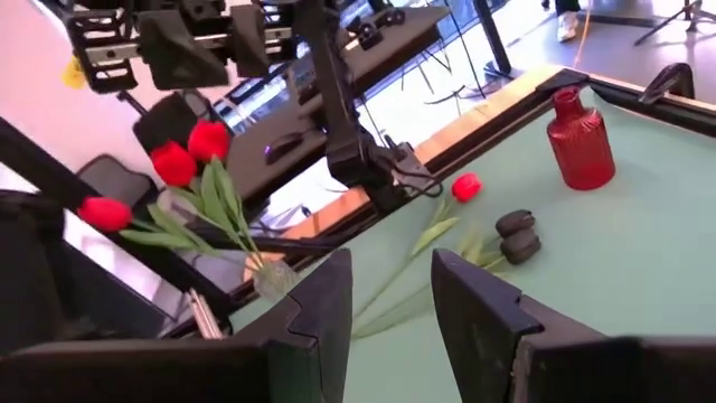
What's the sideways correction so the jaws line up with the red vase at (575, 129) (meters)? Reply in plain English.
The horizontal offset in the image from the tool tip to the red vase at (575, 129) is 0.229 m to the right.
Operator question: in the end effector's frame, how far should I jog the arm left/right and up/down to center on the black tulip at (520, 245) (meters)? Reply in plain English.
The in-plane displacement from the gripper axis to the black tulip at (520, 245) amounts to 0.170 m to the right and 0.140 m down.
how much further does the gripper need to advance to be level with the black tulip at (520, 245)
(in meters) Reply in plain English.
In the pointing direction, the distance still to close between the jaws and the black tulip at (520, 245) is 0.281 m.
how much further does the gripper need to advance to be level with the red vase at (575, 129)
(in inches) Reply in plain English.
Measured along the approach axis, the fingertips are short of the red vase at (575, 129) by 12.6 in.
